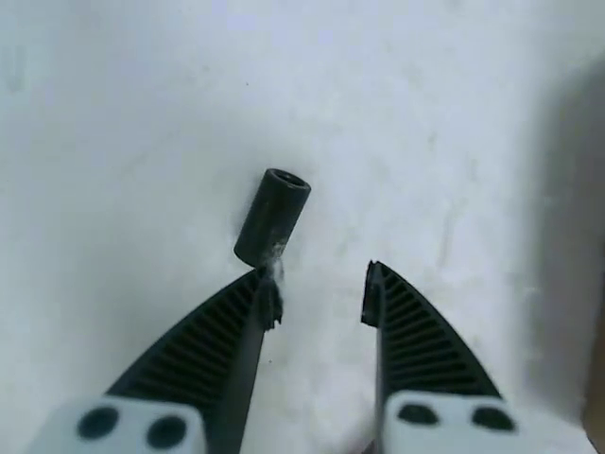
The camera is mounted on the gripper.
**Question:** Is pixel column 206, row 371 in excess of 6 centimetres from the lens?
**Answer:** yes

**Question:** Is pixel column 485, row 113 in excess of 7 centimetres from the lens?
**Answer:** yes

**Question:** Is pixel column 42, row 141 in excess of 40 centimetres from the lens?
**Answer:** no

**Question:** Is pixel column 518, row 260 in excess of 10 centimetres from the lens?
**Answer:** yes

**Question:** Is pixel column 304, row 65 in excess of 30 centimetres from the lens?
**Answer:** no

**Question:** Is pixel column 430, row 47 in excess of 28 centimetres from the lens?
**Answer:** no

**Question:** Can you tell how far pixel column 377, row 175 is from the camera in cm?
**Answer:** The camera is 15.5 centimetres from pixel column 377, row 175.

